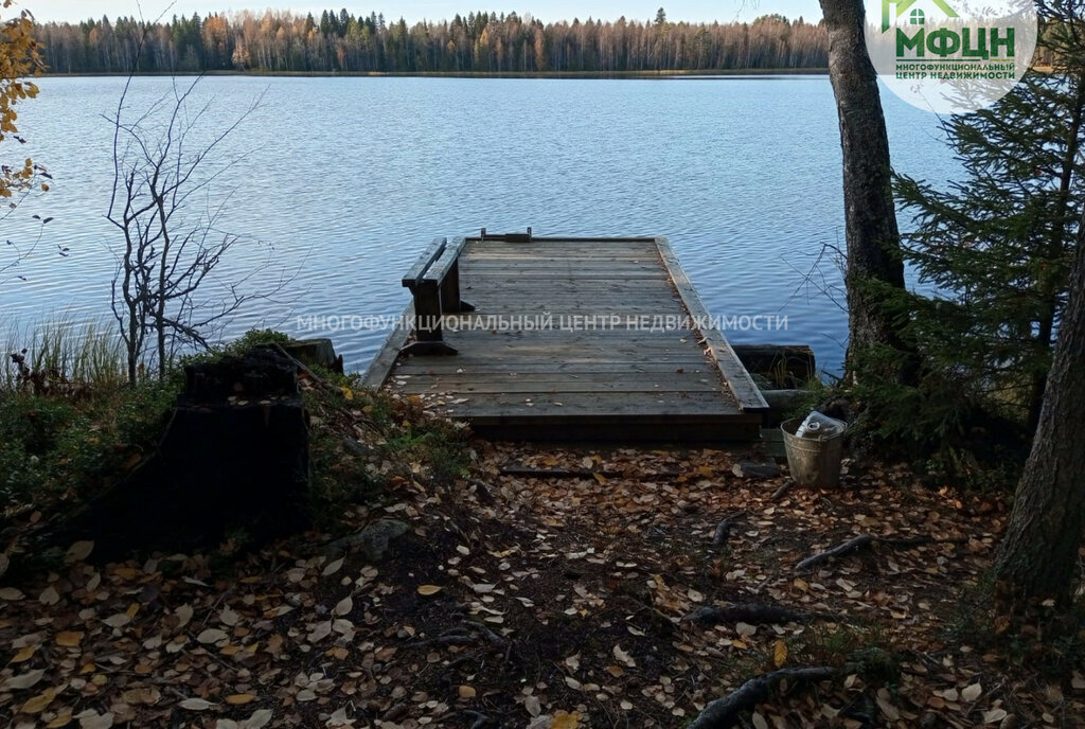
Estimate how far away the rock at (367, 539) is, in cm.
392.4
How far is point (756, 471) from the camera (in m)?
6.125
